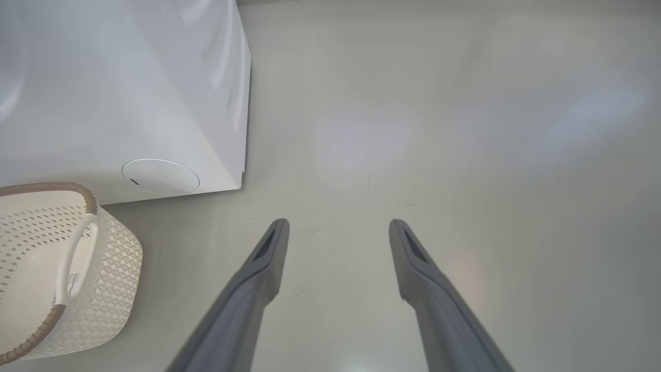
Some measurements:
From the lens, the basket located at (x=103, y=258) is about 12.3 inches away.
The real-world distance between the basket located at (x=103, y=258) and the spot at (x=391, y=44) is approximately 30.9 inches.
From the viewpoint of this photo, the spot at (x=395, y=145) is 20.3 inches away.
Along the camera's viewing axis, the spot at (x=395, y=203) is 17.6 inches out.
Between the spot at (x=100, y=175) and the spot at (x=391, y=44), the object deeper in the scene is the spot at (x=391, y=44).
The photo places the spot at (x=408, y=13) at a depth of 31.7 inches.
